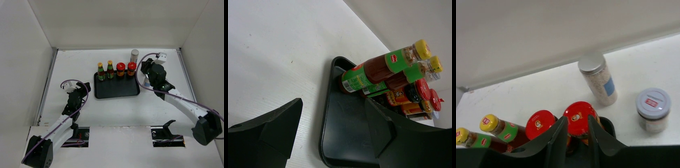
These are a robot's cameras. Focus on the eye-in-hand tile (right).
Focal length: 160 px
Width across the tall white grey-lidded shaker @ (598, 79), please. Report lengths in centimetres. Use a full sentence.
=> Width-wise, the tall white grey-lidded shaker @ (598, 79) comes in at 5.7 centimetres.
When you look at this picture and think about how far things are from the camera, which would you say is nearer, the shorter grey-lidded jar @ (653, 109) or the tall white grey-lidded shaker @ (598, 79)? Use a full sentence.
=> Looking at the shorter grey-lidded jar @ (653, 109) and the tall white grey-lidded shaker @ (598, 79), the camera sits closer to the shorter grey-lidded jar.
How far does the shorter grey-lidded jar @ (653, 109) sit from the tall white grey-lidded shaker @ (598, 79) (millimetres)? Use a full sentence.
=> The tall white grey-lidded shaker @ (598, 79) and the shorter grey-lidded jar @ (653, 109) are 126 millimetres apart.
